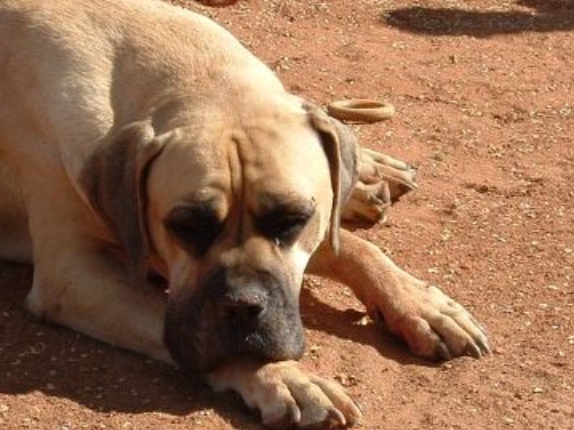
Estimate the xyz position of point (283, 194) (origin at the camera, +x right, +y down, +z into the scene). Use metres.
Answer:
(-0.01, -0.05, 4.12)

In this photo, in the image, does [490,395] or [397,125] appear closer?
[490,395]

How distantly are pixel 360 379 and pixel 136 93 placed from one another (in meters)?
0.97

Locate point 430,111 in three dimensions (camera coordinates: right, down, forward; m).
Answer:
(0.56, -0.40, 6.60)

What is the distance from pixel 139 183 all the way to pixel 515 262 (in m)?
1.56

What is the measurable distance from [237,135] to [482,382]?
95 centimetres

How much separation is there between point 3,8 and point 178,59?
0.69 meters

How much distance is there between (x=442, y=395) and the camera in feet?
14.5

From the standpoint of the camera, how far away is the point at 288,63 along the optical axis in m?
6.82

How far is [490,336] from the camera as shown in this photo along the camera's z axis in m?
4.80

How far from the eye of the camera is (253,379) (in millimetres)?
4192

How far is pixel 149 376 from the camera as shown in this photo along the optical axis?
4.35 m

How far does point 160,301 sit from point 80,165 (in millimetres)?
421

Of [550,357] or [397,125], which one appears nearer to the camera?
[550,357]

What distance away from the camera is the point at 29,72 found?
4.73 metres

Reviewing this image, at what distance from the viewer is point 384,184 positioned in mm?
5524

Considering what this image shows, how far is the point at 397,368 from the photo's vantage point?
4547 millimetres

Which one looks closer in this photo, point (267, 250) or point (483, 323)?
point (267, 250)

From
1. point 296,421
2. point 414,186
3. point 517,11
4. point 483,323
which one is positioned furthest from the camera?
point 517,11

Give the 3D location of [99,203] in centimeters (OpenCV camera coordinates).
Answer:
(-49, -3, 438)

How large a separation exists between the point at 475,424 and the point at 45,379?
1.09 meters

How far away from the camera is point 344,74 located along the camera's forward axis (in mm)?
6814

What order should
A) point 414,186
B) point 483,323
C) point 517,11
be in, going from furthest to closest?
point 517,11, point 414,186, point 483,323
